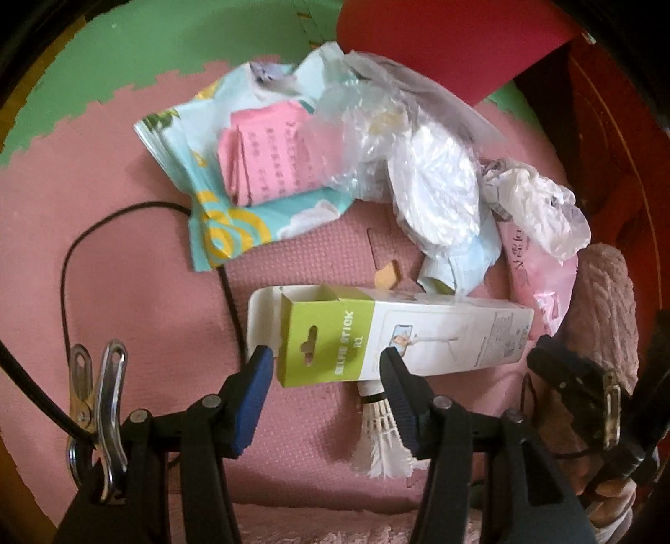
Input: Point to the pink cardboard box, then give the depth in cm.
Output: I don't see a pink cardboard box.
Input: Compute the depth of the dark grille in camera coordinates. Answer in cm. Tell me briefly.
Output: I don't see any dark grille in this image.
Input: Give me the range from the camera to the spot at pixel (532, 281). Answer in cm. Tell me briefly.
Output: Estimated at 18.5cm.
Input: What's the depth to the teal wrapper @ (218, 226)? Answer in cm. Tell me briefly.
Output: About 13.6cm from the camera.
